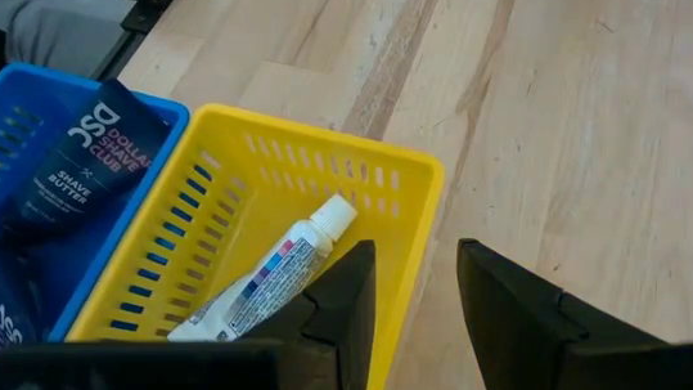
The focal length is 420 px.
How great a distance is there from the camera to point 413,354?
187 millimetres

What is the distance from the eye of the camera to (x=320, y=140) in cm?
17.3

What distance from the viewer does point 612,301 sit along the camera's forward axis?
180mm

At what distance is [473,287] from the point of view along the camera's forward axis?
90 millimetres

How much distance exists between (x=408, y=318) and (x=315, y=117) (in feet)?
0.41

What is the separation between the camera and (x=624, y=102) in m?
0.22

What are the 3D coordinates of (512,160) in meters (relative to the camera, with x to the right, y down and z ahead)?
(0.088, -0.018, 0.214)

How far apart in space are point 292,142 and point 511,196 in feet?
0.37

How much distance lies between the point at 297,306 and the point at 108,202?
18.4 cm

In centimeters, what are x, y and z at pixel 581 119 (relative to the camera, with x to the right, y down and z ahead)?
(12.8, -4.1, 21.6)

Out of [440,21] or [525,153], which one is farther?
[440,21]

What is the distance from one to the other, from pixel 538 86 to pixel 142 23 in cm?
26.6

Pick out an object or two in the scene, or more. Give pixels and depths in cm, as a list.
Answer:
- white tube (264, 278): 18.7 cm

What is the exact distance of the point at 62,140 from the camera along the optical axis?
0.644 ft

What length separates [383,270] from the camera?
200 millimetres

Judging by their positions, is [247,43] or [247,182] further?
[247,43]

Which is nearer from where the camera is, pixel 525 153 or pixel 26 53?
pixel 525 153

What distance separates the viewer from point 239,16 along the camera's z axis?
287mm
